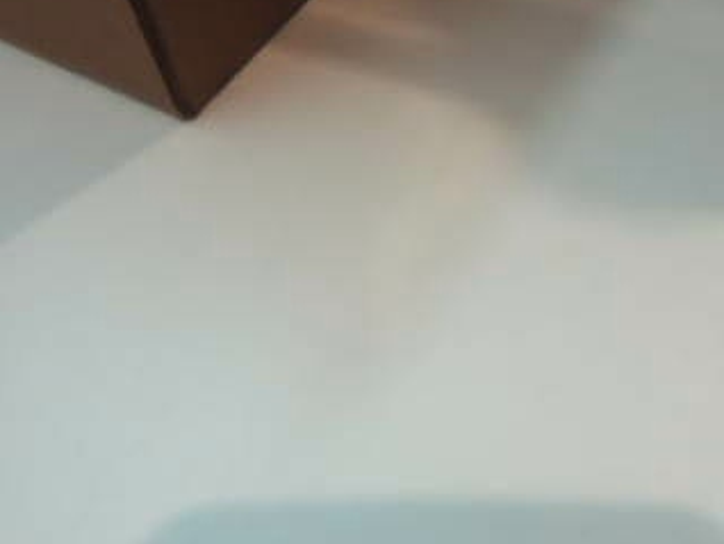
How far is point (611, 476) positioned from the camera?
12.2 cm

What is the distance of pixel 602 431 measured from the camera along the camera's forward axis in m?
0.12

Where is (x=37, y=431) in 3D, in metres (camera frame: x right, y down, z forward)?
(-0.040, 0.020, 0.137)

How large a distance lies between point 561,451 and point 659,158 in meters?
0.05

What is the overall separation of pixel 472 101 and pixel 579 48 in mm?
20

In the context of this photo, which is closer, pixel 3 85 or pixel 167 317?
pixel 167 317

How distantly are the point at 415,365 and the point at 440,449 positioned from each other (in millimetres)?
13

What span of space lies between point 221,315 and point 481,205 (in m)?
0.04

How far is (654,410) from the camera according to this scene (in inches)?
4.95

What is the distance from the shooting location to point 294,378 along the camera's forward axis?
5.36 inches

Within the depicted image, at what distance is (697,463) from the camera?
121mm

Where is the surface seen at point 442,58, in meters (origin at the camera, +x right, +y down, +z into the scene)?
(0.013, -0.033, 0.165)

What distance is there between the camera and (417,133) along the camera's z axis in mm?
157

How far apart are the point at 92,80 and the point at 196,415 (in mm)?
61

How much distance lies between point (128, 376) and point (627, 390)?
0.06 meters

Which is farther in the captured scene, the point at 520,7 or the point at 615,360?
the point at 520,7

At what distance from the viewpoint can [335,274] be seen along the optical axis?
0.14m

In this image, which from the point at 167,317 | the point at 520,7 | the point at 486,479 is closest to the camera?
the point at 486,479

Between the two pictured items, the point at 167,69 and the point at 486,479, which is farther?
the point at 167,69

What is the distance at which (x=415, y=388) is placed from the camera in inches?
5.22

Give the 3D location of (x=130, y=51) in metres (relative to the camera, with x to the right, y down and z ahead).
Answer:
(-0.031, -0.030, 0.154)

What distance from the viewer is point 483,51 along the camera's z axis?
16.5cm

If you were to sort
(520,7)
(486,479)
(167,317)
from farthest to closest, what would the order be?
1. (520,7)
2. (167,317)
3. (486,479)
